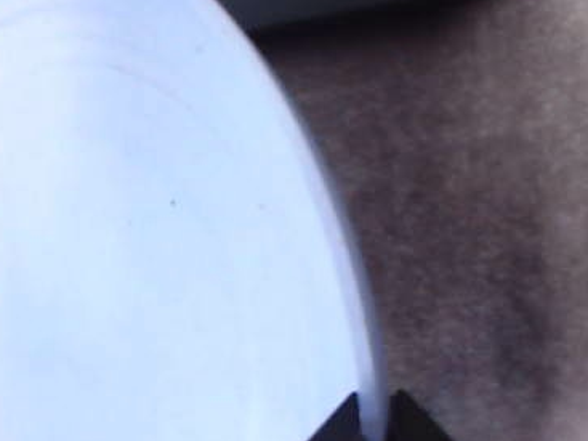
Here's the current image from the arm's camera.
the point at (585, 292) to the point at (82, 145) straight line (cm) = 11.7
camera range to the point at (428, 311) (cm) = 16.9
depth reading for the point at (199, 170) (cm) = 15.2
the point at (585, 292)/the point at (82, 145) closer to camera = point at (585, 292)
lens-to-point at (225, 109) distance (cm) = 14.3
